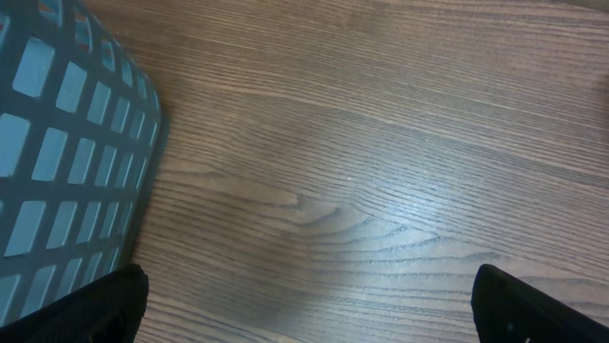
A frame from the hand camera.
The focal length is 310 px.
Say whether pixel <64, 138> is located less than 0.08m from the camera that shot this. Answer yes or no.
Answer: No.
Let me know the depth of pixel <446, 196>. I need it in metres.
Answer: ~0.284m.
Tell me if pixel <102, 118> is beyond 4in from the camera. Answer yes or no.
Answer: Yes.
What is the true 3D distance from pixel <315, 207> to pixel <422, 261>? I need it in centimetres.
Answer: ~10.7cm.
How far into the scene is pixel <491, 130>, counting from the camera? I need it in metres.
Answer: ~0.291m.
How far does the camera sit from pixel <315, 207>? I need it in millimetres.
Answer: ~287mm.
